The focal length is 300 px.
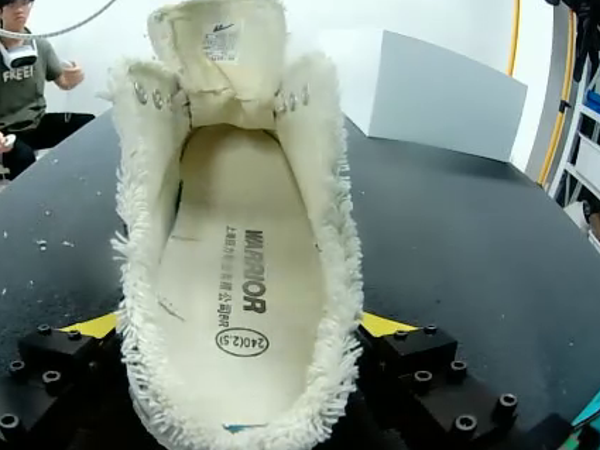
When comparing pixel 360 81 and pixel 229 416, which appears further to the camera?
pixel 360 81

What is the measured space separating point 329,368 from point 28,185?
270 millimetres

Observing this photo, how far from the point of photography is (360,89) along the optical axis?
384 mm

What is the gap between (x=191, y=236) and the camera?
0.128m

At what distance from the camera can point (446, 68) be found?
1.071ft

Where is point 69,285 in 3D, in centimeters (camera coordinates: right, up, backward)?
(-11.2, -3.3, -11.4)

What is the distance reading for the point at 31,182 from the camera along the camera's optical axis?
18.1 cm

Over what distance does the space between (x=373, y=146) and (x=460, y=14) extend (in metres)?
1.736

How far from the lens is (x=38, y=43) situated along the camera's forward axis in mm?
734

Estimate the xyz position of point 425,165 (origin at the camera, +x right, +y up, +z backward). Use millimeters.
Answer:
(149, 65, -321)

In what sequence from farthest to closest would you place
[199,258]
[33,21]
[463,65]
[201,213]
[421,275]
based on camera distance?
[33,21], [463,65], [421,275], [201,213], [199,258]

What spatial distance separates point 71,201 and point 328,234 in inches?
7.46

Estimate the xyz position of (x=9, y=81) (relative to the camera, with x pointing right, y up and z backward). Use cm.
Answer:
(-112.8, 58.0, -64.8)

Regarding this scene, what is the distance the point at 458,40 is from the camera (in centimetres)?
136.4

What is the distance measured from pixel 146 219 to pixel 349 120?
1.311ft

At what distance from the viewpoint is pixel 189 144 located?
175 mm

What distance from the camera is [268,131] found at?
0.193 metres

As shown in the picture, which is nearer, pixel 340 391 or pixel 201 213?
pixel 340 391

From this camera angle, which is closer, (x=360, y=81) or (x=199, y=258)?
(x=199, y=258)

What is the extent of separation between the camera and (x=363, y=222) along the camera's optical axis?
0.673 ft

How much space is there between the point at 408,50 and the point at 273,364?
0.372 meters

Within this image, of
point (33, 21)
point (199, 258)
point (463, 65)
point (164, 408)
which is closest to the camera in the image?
point (164, 408)

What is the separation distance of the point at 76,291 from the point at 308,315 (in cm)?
11.0
